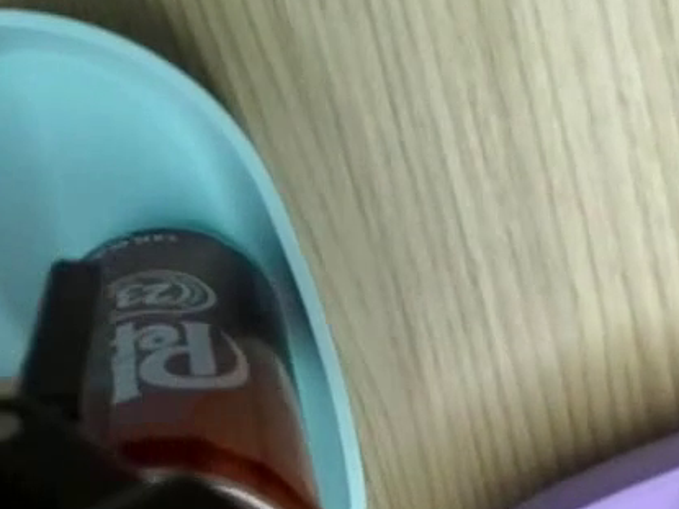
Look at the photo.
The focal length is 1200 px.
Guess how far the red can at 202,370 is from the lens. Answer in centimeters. 22.6cm
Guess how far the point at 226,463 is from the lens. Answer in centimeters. 20.2cm
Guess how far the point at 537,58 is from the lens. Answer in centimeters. 28.4cm
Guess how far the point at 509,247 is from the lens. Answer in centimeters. 30.2cm
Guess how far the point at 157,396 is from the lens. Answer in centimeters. 21.6cm
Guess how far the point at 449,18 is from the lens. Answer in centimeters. 27.9cm
